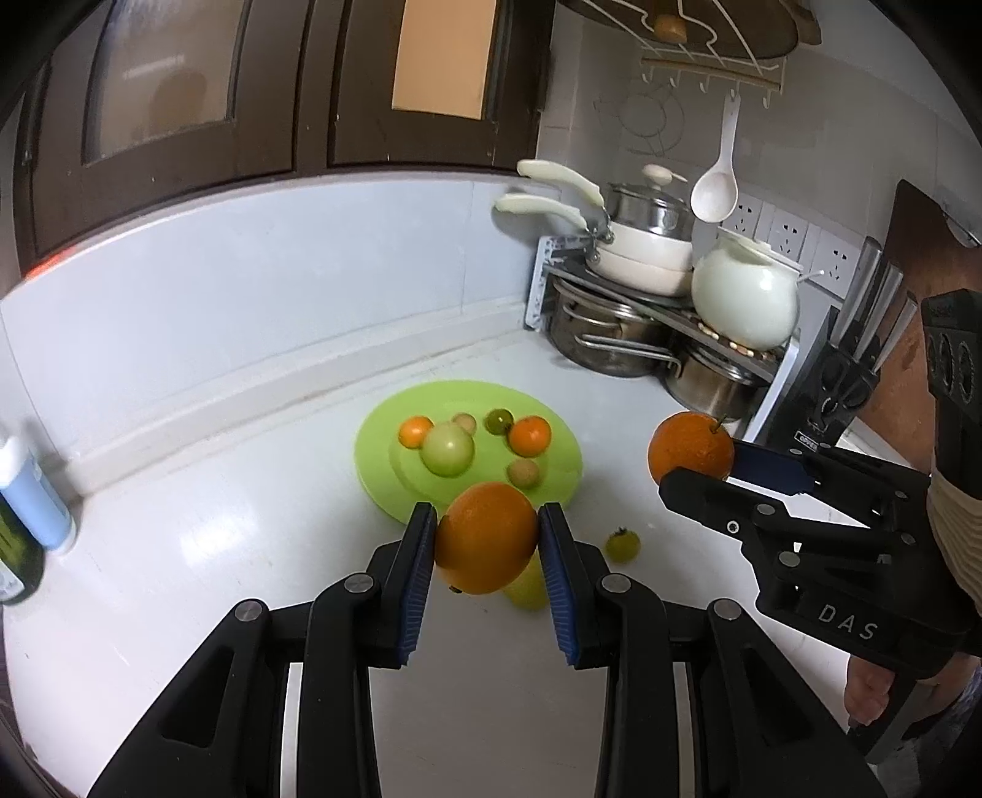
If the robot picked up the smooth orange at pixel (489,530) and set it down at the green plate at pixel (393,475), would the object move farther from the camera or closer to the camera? farther
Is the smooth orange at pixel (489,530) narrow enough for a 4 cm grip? yes
